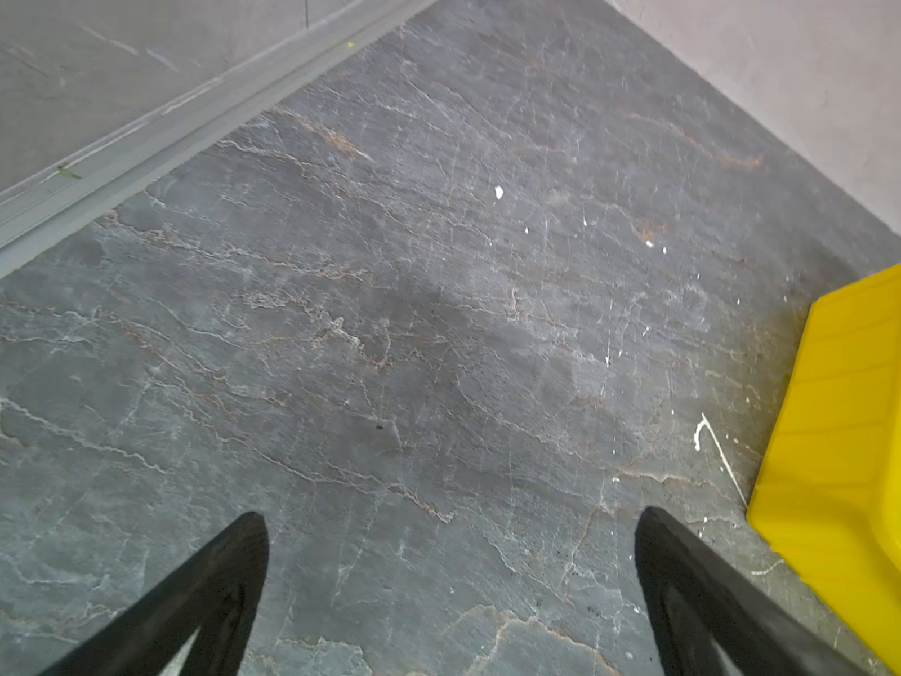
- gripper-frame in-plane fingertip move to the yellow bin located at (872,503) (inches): right: 7.9, then down: 2.5
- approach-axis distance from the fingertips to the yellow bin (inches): 2.4
